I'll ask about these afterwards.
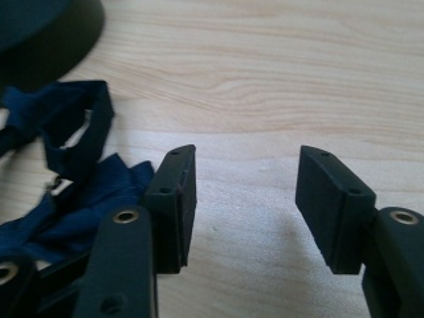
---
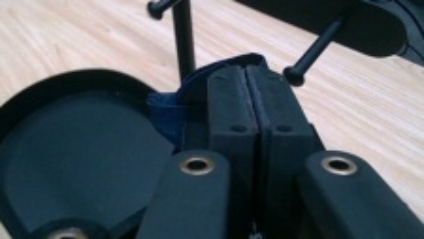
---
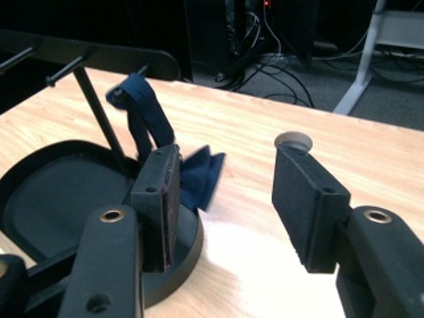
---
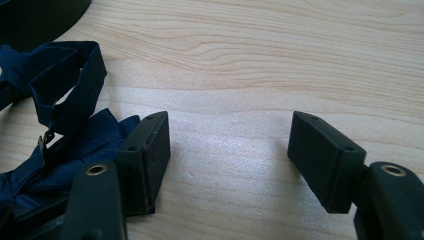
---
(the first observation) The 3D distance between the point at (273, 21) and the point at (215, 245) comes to fifteen centimetres.
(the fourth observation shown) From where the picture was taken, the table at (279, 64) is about fourteen centimetres away.
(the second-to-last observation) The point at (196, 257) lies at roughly twenty-eight centimetres from the camera.
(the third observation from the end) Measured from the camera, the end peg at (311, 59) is fifteen centimetres away.
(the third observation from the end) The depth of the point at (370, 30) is sixteen centimetres.
